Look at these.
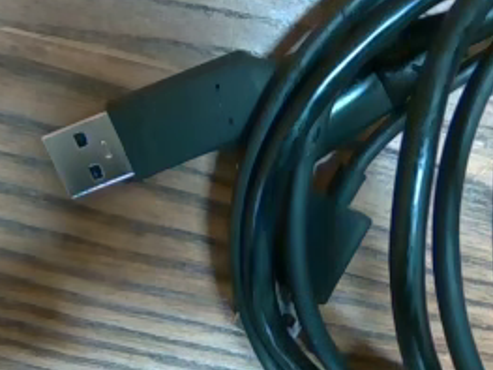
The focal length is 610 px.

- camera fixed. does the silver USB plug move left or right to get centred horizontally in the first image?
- right
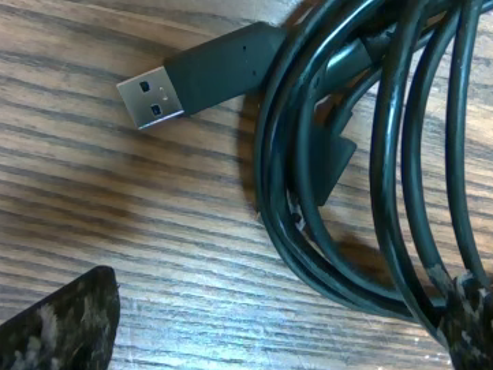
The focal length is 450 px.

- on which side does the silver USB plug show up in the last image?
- left
